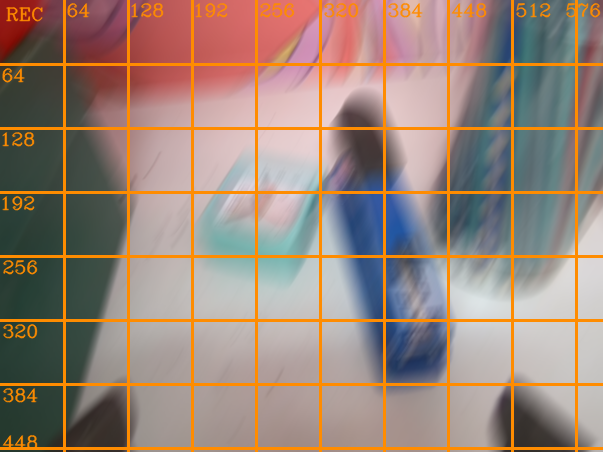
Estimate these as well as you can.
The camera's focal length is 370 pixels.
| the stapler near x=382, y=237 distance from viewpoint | 18.8 centimetres |
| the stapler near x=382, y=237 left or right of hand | right |
